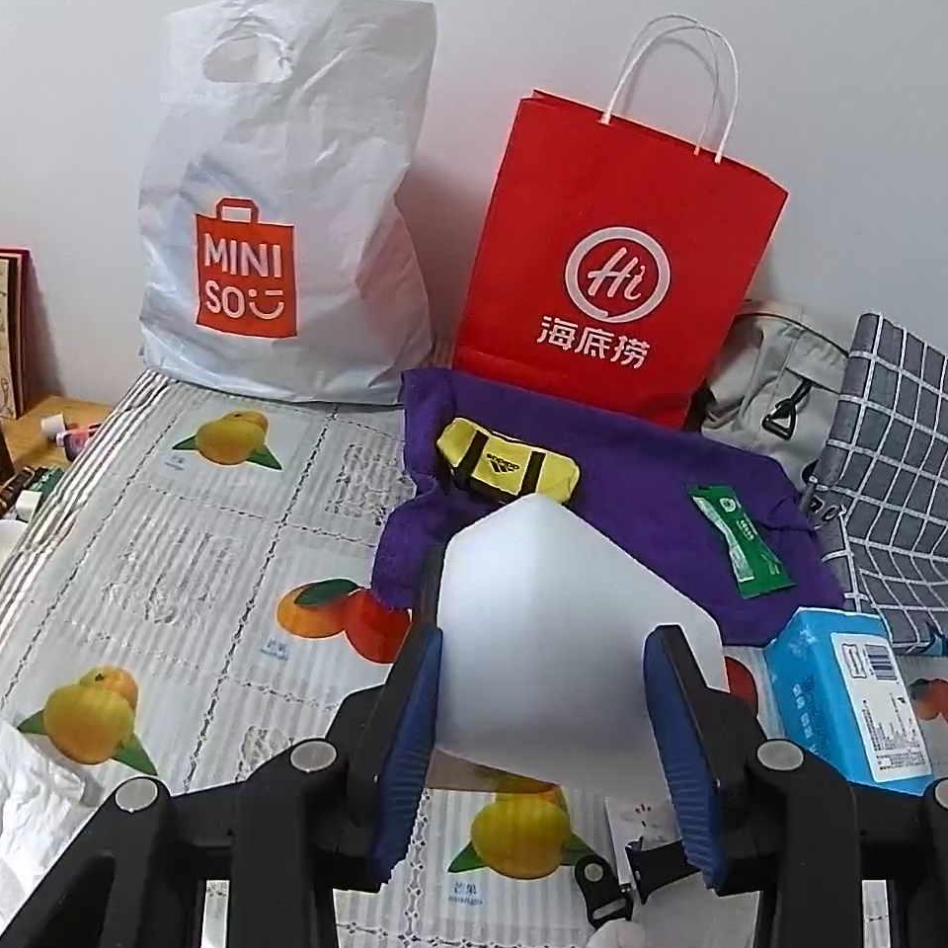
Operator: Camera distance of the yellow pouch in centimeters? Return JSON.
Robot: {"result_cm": 45.6}
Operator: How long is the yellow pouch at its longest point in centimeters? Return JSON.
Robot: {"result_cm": 10.4}
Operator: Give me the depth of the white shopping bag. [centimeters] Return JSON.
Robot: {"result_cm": 35.0}
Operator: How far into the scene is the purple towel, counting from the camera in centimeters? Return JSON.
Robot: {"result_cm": 54.4}
